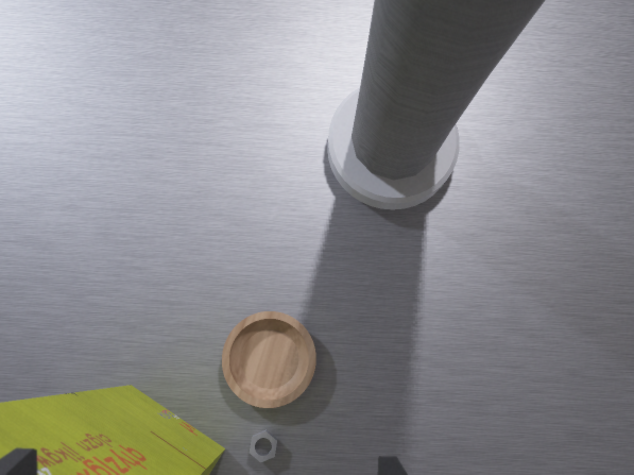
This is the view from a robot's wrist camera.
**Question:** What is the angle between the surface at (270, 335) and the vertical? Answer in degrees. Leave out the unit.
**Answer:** 89

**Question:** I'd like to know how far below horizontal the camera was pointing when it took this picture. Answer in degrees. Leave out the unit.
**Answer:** 78

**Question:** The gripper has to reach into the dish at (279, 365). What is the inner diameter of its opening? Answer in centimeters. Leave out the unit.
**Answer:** 5

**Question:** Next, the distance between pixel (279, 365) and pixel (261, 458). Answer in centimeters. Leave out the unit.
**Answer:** 6

